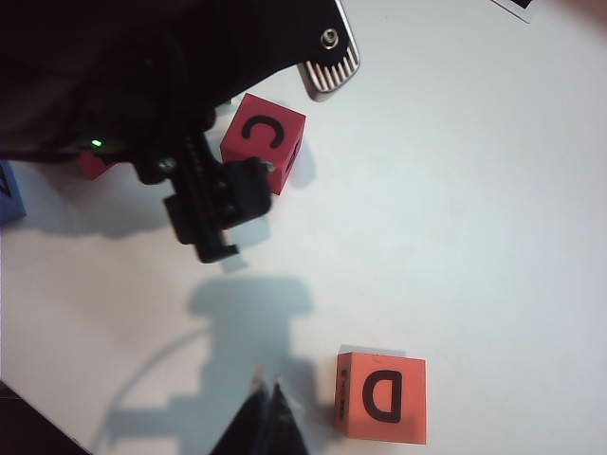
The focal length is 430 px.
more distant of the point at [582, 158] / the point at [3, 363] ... The point at [582, 158].
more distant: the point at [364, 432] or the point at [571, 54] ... The point at [571, 54].
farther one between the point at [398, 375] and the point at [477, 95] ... The point at [477, 95].
